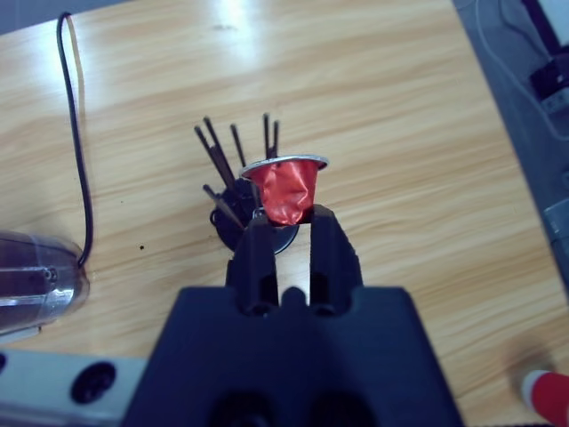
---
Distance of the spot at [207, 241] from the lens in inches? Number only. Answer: 13.3
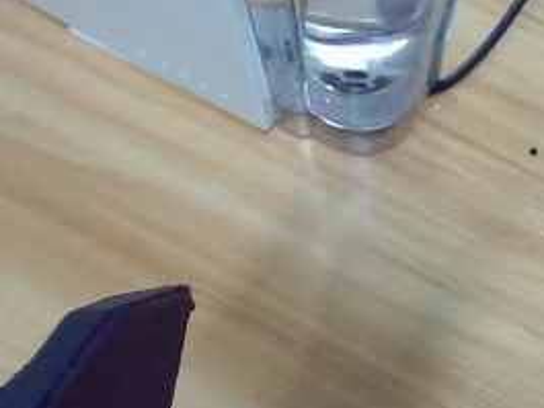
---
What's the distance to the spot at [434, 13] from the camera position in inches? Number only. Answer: 10.5
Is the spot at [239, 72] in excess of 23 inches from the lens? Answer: Nope
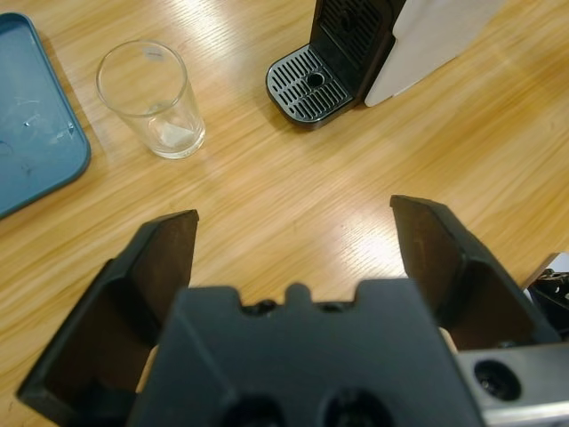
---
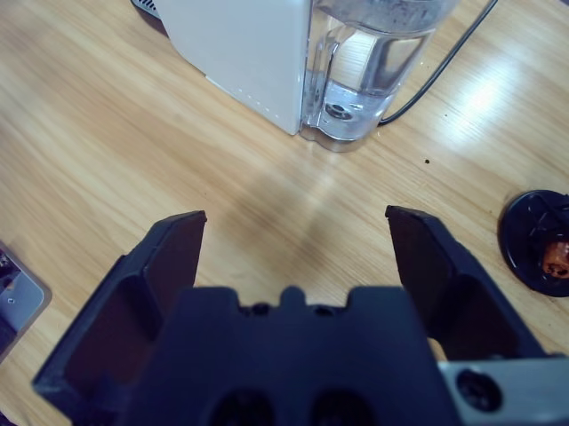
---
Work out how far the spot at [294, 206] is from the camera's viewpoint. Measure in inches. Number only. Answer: 10.7
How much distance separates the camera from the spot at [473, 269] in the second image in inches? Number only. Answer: 12.2
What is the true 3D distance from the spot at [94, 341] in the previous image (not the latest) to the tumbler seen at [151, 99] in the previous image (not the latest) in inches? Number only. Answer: 12.0
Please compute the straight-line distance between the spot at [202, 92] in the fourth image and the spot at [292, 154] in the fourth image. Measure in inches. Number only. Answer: 5.0
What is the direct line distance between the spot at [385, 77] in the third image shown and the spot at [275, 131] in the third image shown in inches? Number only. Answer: 5.0
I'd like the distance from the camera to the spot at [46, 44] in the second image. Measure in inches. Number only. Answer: 15.3
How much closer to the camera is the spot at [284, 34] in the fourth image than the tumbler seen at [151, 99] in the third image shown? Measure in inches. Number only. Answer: 4.7
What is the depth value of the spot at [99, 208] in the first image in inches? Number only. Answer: 13.0
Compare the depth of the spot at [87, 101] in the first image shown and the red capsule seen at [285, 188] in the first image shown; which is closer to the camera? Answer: red capsule seen at [285, 188] in the first image shown
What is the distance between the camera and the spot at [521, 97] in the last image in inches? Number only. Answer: 12.1
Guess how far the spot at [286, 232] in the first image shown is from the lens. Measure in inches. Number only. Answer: 13.4
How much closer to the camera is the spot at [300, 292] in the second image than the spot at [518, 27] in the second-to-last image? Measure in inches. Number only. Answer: 2.3
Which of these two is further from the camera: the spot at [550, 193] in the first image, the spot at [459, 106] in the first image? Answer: spot at [550, 193] in the first image
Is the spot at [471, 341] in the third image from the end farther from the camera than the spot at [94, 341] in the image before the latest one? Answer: Yep
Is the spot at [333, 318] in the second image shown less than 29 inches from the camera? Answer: Yep
